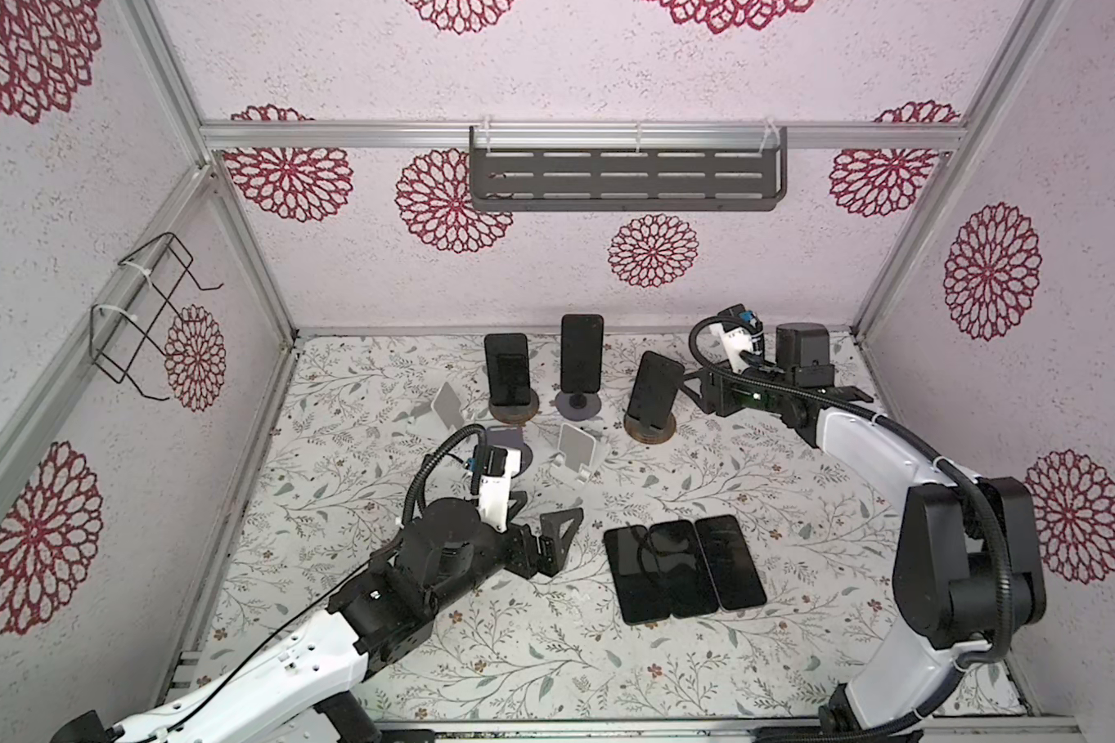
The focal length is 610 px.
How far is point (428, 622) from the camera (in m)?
0.578
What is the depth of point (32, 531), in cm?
66.4
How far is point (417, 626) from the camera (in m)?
0.571
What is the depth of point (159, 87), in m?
0.868
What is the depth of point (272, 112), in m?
0.935
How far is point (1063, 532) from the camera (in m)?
0.806
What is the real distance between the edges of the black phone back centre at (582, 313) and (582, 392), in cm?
14.2
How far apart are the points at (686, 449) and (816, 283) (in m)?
0.453
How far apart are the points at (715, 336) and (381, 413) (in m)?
0.610
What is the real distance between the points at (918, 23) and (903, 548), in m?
0.749
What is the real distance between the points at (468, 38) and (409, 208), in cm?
30.6
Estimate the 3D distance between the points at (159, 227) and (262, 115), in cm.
23.5
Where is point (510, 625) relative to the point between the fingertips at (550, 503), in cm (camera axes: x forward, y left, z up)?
11.0, 5.7, -19.5
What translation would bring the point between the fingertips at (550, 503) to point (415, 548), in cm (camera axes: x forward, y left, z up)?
-20.4, 12.4, -0.2
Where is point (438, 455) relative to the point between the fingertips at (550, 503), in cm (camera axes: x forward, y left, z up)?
-20.8, 10.3, 8.3
